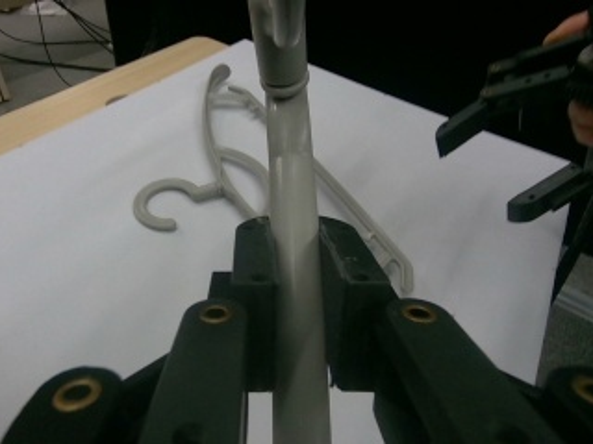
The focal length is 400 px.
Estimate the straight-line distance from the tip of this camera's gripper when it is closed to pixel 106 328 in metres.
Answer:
0.223

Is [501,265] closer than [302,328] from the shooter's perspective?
No

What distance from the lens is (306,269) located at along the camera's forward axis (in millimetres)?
98

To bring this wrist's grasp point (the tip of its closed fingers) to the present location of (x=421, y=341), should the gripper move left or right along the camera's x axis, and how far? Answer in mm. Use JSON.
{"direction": "right", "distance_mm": 21}

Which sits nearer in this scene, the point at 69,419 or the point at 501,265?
the point at 69,419

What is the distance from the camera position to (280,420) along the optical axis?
0.284ft

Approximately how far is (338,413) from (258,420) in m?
0.054

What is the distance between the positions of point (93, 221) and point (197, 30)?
3.887ft

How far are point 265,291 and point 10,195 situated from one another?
37.1 centimetres

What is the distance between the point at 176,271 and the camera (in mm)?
322

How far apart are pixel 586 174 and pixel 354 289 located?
0.219 meters

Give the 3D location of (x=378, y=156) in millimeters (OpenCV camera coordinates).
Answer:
(94, -77, 478)

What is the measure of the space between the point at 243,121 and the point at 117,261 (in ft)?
0.794

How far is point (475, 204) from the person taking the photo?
1.465 feet

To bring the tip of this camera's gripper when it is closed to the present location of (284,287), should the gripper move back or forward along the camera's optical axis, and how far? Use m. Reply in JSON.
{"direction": "back", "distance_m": 0.018}

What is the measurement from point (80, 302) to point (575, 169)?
1.089ft

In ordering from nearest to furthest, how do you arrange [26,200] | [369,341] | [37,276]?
[369,341], [37,276], [26,200]

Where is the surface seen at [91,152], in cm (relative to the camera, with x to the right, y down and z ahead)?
(-21.4, -7.3, 40.0)

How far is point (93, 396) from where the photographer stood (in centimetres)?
5.4

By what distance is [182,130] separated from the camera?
453mm

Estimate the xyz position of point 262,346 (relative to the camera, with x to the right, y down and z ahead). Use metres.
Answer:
(-0.007, 0.024, 0.078)

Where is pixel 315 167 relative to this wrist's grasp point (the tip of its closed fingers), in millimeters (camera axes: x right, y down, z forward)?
(20, -65, 311)

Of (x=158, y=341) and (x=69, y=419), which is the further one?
(x=158, y=341)

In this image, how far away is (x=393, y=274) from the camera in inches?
13.80

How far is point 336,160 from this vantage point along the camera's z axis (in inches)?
18.15

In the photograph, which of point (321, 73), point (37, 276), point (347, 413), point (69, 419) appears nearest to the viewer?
point (69, 419)

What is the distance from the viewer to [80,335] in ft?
0.882
